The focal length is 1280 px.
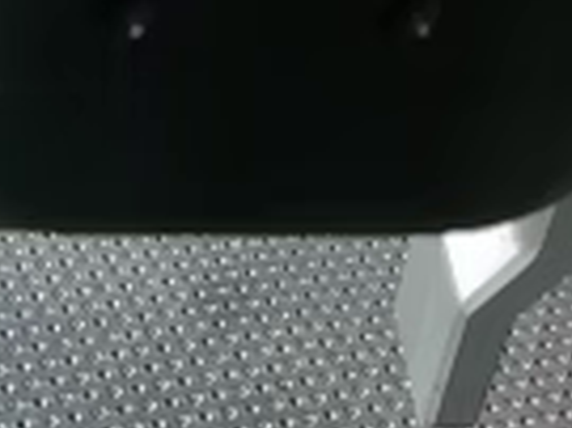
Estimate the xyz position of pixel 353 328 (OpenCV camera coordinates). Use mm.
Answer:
(40, 69, 781)

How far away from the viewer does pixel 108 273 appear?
763 millimetres

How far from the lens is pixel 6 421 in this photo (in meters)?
0.64

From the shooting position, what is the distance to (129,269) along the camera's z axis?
2.533 ft

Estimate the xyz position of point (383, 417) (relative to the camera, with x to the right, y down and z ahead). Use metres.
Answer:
(0.054, 0.113, 0.720)

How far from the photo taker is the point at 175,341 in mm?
727

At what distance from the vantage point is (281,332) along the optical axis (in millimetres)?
760

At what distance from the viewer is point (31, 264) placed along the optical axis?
0.75m

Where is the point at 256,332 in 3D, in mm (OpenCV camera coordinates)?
(-17, 69, 754)

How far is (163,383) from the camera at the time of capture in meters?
0.69

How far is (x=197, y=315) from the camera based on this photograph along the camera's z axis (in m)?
0.75

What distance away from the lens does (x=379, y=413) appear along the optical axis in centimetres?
72.2
